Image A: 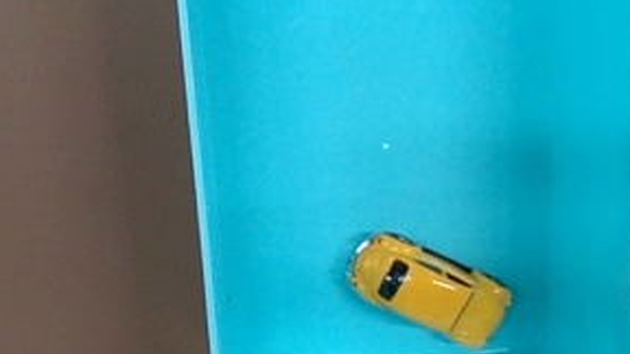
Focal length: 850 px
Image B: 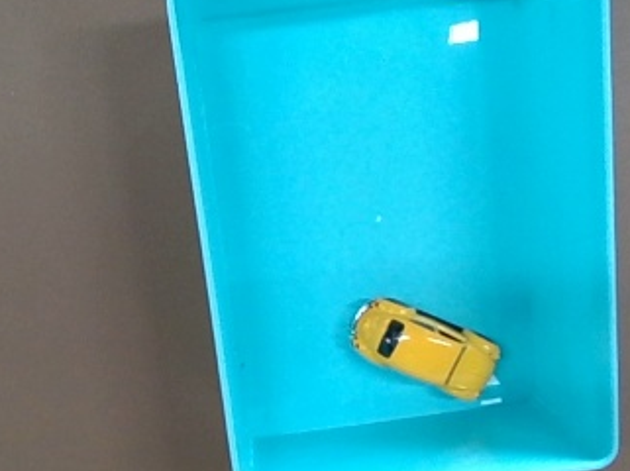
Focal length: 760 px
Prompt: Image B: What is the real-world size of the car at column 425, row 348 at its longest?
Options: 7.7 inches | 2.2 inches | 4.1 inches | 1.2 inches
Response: 4.1 inches

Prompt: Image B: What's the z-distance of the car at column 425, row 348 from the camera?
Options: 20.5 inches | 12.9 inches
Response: 20.5 inches

